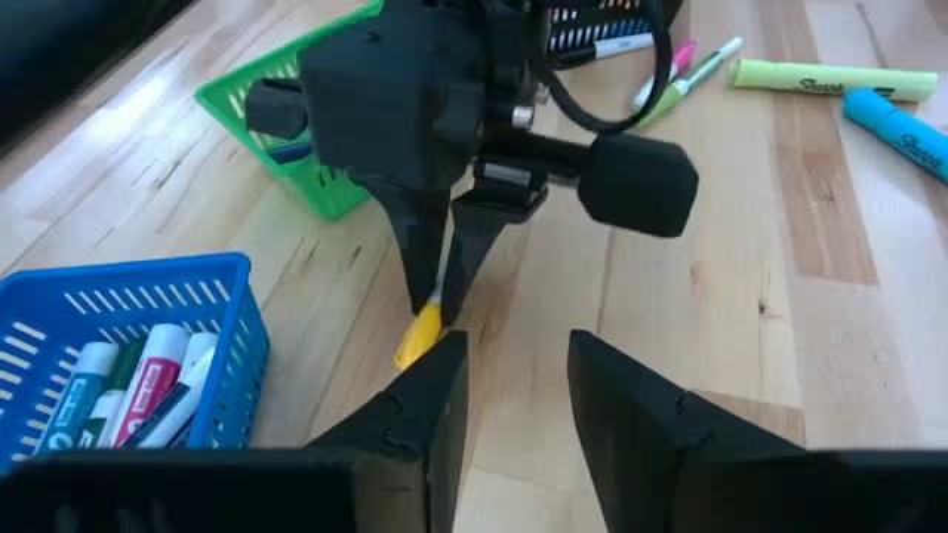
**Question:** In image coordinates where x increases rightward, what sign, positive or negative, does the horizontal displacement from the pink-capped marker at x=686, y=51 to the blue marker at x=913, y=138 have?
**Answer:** Positive

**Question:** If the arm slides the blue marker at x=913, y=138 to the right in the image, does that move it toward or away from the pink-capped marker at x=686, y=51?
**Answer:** Away from

